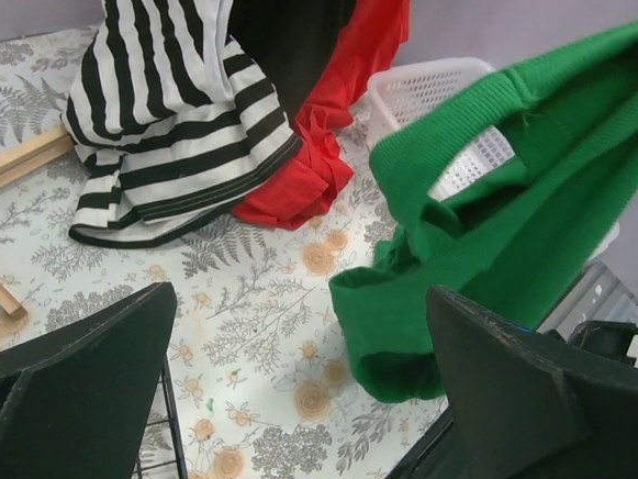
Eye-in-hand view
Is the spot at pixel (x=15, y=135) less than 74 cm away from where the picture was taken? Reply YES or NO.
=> YES.
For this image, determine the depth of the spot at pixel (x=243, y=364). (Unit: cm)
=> Approximately 45.4 cm.
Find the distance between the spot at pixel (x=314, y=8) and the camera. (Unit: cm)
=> Approximately 46.2 cm.
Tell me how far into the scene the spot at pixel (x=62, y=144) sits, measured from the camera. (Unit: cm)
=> Approximately 47.3 cm.
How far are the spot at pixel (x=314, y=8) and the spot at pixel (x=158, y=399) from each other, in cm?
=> Approximately 43.4 cm.
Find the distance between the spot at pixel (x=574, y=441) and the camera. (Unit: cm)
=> Approximately 7.0 cm.
